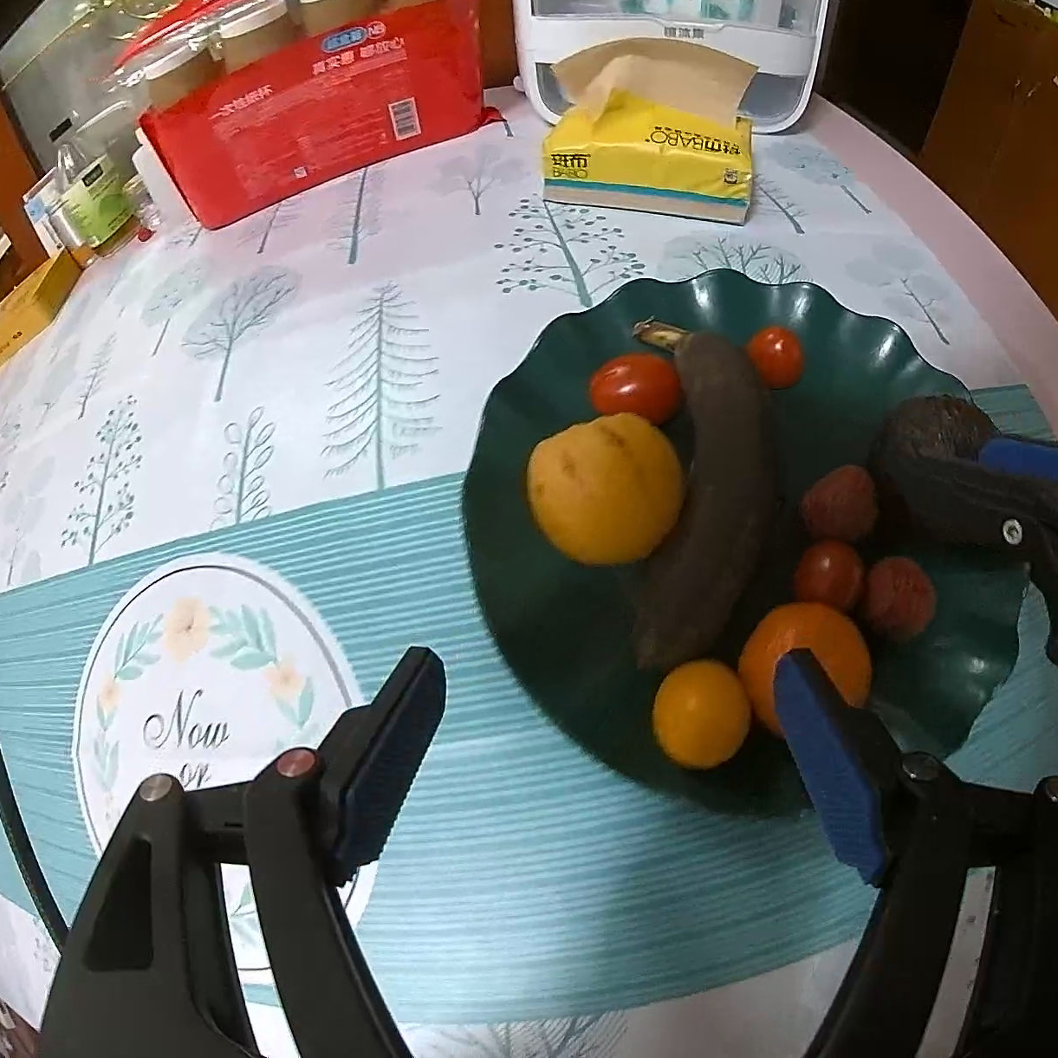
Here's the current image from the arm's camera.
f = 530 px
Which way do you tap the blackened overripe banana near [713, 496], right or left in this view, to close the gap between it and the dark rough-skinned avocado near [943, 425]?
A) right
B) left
A

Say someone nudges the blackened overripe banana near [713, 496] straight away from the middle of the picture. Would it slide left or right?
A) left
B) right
B

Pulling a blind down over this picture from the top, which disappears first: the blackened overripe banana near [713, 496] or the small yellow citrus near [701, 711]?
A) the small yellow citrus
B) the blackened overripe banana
B

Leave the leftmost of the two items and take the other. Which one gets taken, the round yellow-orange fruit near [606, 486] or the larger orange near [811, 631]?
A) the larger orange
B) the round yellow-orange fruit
A

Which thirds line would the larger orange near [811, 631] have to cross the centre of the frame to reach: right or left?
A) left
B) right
A

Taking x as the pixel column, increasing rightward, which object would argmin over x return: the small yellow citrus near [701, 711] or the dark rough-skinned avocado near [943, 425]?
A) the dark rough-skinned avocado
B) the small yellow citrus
B

